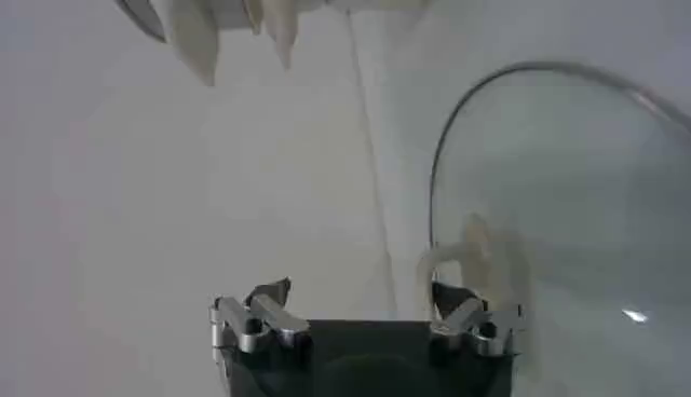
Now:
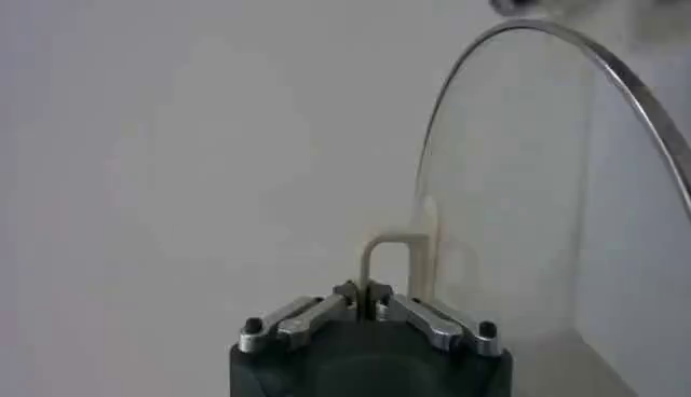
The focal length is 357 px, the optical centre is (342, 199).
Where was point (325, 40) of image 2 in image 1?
[101, 93]
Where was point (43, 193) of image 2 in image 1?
out of view
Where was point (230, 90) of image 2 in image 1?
out of view
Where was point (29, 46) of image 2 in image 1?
out of view
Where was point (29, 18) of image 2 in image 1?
out of view
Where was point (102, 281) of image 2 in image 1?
out of view
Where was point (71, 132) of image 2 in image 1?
out of view
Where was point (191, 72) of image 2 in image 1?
out of view
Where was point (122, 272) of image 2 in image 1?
out of view
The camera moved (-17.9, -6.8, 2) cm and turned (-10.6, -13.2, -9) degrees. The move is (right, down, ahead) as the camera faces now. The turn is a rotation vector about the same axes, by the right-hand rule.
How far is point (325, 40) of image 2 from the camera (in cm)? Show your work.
Same point in image 1: (101, 93)
Lens distortion: small
Corrected for the turn = (101, 93) rotated by (10.6, 13.2, 9) degrees = (215, 3)
Parallax in x = 215 − 325 = -110 px
Pixels from centre = 215 − 342 = -127 px
Depth = (focal length × move right − pixels from centre × move ahead) / parallax = (357 × (-17.9) − (-127) × 2) / (-110) = (-6390.3 − (-254)) / (-110) = -6136.3 / (-110) = 55.8 cm
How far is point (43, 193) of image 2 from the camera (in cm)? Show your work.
Same point in image 1: out of view, so can't triangulate
Estimated depth ≈ 59.9 cm
